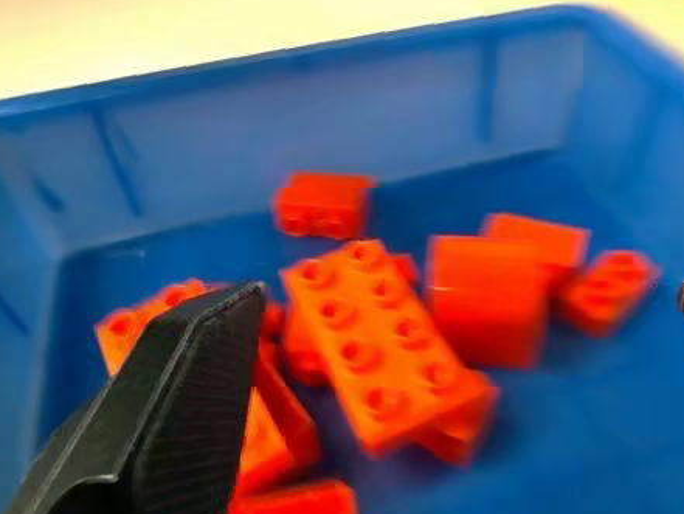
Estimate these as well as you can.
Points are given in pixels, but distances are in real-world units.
Query: Work out how far the spot at pixel (112, 182) is from the spot at pixel (480, 166). Use a full sentence.
Result: The spot at pixel (112, 182) and the spot at pixel (480, 166) sit about 14.3 cm from each other.
Query: distance camera the spot at pixel (112, 182)
Use a full sentence.
Result: The camera sees the spot at pixel (112, 182) at a depth of 22.4 cm.
Query: What's the z-distance of the spot at pixel (438, 412) from the camera? Use a full sentence.
Result: The z-distance from the camera to the spot at pixel (438, 412) is 15.1 cm.
Query: Say the depth of the spot at pixel (521, 407). Use a full sentence.
Result: The camera's distance to the spot at pixel (521, 407) comes out to 17.0 cm.
Query: is the camera less than 10 cm away from the spot at pixel (183, 396)
Result: Yes.
Query: How far back from the lens is the spot at pixel (480, 166)? Use a full sentence.
Result: The spot at pixel (480, 166) sits 25.3 cm from the camera.
